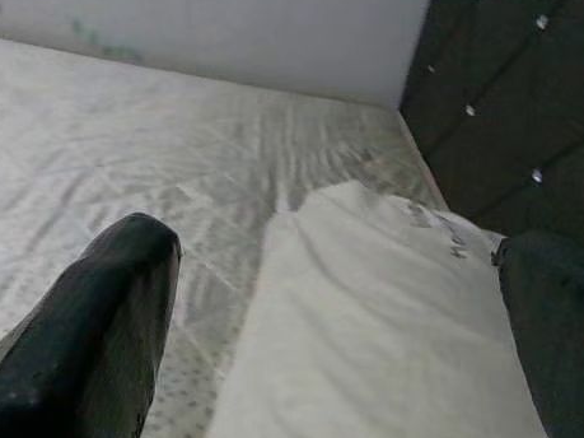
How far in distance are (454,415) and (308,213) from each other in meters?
0.33

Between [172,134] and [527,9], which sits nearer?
[527,9]

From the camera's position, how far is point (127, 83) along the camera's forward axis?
3.979 ft

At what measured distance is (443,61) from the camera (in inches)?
43.20

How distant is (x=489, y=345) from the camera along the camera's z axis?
44.2 cm

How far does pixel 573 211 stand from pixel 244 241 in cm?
44.5

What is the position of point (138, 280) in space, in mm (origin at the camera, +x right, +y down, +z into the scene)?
(-23, 9, 76)

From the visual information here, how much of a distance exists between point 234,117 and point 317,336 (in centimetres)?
79.3

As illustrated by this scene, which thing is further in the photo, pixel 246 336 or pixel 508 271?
pixel 246 336

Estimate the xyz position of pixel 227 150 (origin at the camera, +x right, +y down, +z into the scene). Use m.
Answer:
(-0.127, -0.132, 1.015)

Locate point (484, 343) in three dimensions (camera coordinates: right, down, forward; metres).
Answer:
(0.166, 0.107, 0.443)

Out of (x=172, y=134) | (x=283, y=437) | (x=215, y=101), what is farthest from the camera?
(x=215, y=101)

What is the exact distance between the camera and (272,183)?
93.8 cm

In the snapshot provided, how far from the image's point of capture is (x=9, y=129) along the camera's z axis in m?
0.93

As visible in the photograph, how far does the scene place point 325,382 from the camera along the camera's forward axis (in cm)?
39.8

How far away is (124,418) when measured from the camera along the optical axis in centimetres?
7.4

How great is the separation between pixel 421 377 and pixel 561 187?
38.9cm

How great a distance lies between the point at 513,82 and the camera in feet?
2.63

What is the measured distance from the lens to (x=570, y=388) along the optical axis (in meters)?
0.08

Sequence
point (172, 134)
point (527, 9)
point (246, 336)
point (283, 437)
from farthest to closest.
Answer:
point (172, 134) → point (527, 9) → point (246, 336) → point (283, 437)

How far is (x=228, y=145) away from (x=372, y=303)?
63.6cm

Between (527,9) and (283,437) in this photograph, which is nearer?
(283,437)

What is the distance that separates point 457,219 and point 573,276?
1.977 feet
